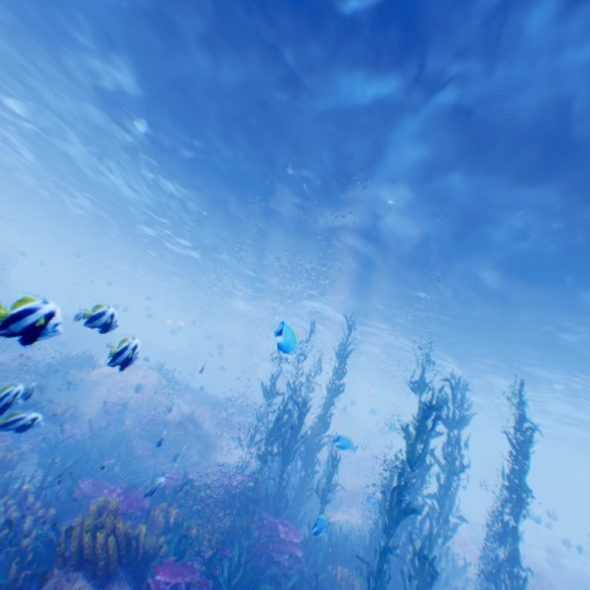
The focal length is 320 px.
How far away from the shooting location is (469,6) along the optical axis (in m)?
6.25

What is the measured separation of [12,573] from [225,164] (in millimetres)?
13251

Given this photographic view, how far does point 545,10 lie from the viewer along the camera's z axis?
5.92 meters

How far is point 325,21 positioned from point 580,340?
19094 millimetres

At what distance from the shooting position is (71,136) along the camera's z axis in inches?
632

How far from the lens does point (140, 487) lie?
10.4 m

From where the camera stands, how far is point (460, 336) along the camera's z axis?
2204 cm

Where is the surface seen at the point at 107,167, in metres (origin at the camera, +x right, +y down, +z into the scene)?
(-10.36, -7.04, 17.73)

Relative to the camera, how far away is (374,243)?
15.2 metres

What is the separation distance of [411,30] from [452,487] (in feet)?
48.9

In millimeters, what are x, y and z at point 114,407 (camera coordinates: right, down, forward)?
(-8498, 5299, 15365)

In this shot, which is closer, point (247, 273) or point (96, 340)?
point (247, 273)

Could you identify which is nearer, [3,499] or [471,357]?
[3,499]

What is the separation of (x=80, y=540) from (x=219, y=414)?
64.6 ft

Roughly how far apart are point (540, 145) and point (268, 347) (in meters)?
53.7

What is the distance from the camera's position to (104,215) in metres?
25.0

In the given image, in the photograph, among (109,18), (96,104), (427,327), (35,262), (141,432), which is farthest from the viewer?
(35,262)

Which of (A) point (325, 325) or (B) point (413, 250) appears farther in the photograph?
(A) point (325, 325)

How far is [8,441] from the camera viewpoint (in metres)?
9.88

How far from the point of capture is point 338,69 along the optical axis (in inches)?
326

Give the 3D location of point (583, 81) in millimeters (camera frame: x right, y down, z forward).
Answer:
(6109, -4534, 6704)

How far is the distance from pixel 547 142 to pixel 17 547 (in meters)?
14.7

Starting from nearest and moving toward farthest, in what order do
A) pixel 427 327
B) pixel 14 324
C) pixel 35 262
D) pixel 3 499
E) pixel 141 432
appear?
1. pixel 14 324
2. pixel 3 499
3. pixel 141 432
4. pixel 427 327
5. pixel 35 262
